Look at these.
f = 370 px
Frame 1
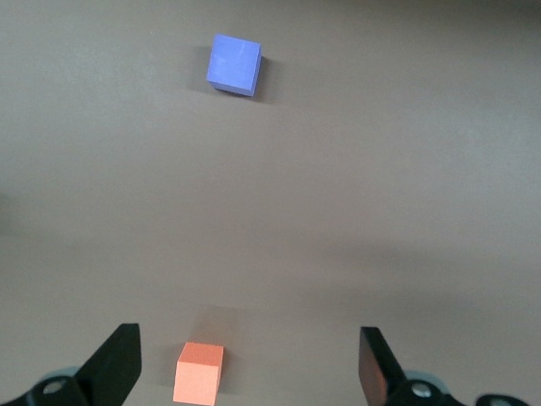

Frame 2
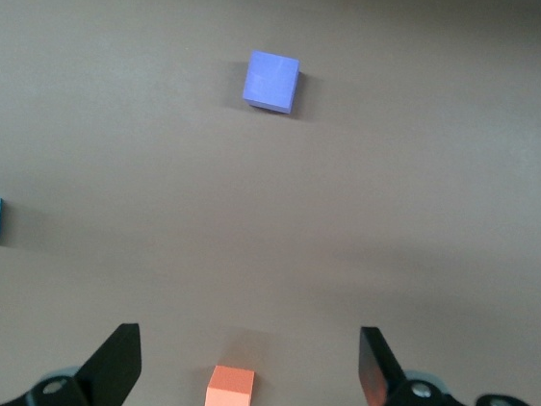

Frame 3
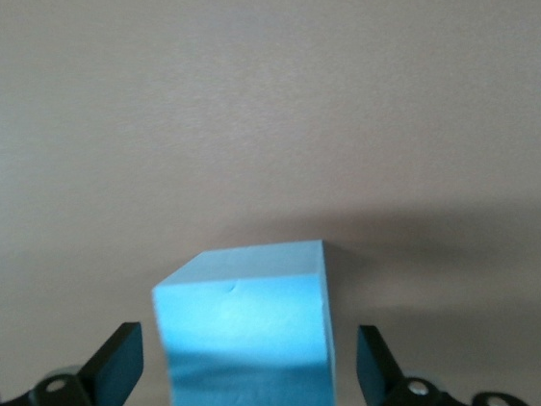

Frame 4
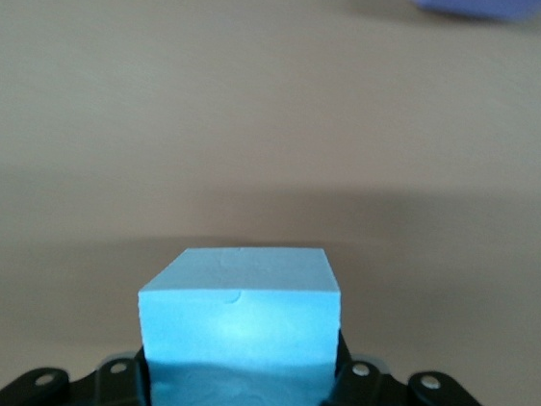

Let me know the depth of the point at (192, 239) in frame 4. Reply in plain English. The distance between the camera and the point at (192, 239) in frame 4 comes out to 8.5 inches.
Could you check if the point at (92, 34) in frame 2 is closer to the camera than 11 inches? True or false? False.
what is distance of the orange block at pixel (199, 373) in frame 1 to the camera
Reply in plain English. The orange block at pixel (199, 373) in frame 1 sits 21.2 inches from the camera.
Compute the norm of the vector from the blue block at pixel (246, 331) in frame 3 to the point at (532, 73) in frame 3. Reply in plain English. The vector from the blue block at pixel (246, 331) in frame 3 to the point at (532, 73) in frame 3 has a length of 6.6 inches.
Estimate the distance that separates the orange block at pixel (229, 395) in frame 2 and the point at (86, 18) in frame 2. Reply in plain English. In the real scene, the orange block at pixel (229, 395) in frame 2 and the point at (86, 18) in frame 2 are separated by 22.2 inches, point to point.
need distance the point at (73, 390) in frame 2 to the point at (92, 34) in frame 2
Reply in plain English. The distance of the point at (73, 390) in frame 2 from the point at (92, 34) in frame 2 is about 21.4 inches.
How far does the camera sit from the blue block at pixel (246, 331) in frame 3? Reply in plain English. The distance between the lens and the blue block at pixel (246, 331) in frame 3 is 5.1 inches.
